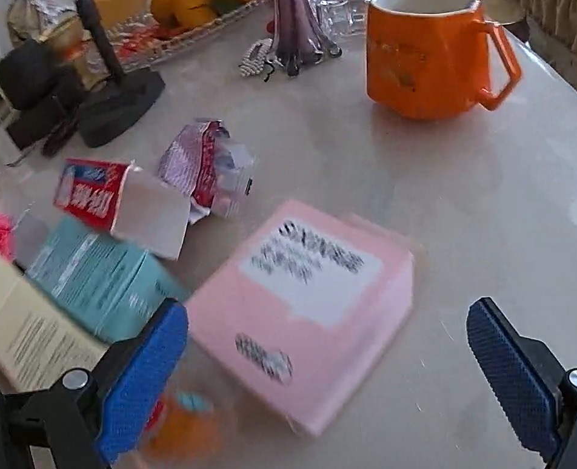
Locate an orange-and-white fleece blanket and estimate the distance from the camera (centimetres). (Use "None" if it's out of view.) None
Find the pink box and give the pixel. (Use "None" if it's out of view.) (305,317)
